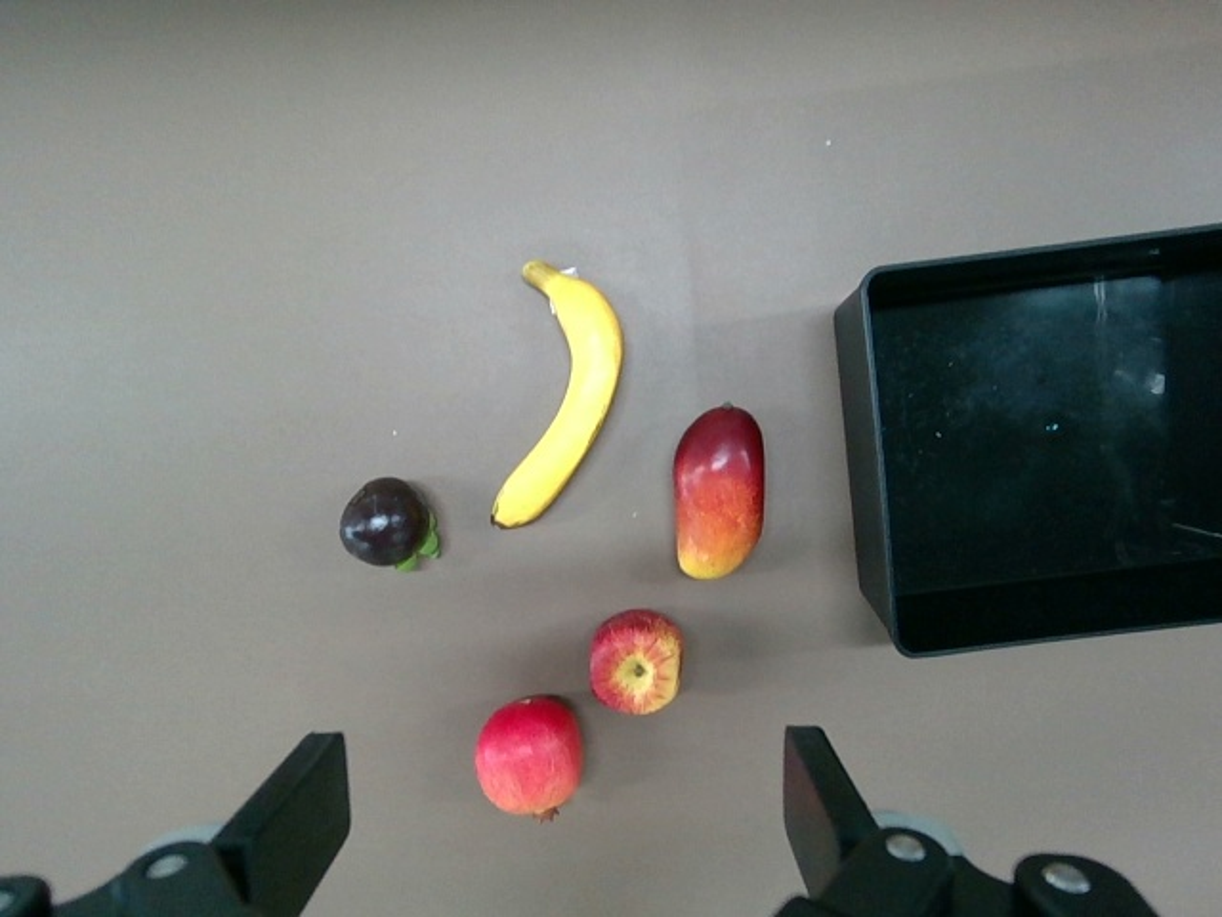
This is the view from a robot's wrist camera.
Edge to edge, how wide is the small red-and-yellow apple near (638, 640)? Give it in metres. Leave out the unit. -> 0.061
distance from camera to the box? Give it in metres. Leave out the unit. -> 0.537
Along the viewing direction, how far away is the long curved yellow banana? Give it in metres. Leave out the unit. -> 0.513
